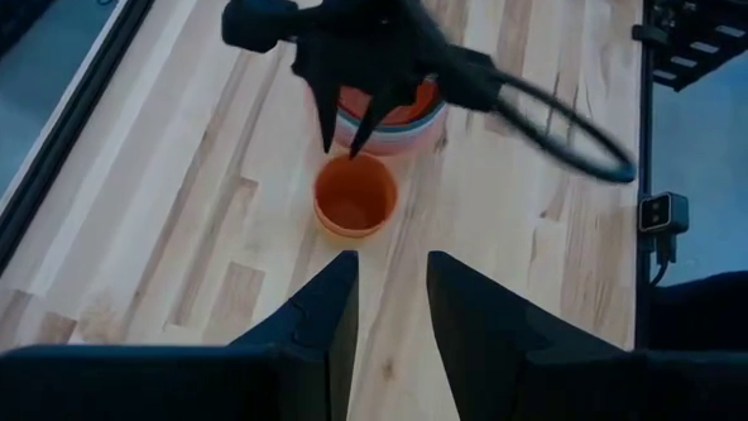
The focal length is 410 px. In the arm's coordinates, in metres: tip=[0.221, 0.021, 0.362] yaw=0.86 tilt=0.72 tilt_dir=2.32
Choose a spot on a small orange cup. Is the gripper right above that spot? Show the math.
Small orange cup: at (356, 185)
Spot straight below the gripper: (325, 334)
Offset right in the picture ≈ 0.028 m
Offset up in the picture ≈ 0.151 m
Picture right, in the arm's axes = (cos(yaw), sin(yaw)) = (cos(0.86), sin(0.86)) = (0.652, 0.758)
Picture up, in the arm's axes = (-sin(yaw), cos(yaw)) = (-0.758, 0.652)
Move = offset right × picture right + offset up × picture up = 0.028 × (0.652, 0.758) + 0.151 × (-0.758, 0.652) = (-0.096, 0.120) m
New position = tip + move = (0.221, 0.021) + (-0.096, 0.120) = (0.125, 0.141) m
Length of the move = √((-0.096)² + 0.120²) = 0.154 m
Lined up (within 0.02 m)? 0.154 ≥ 0.02, so no
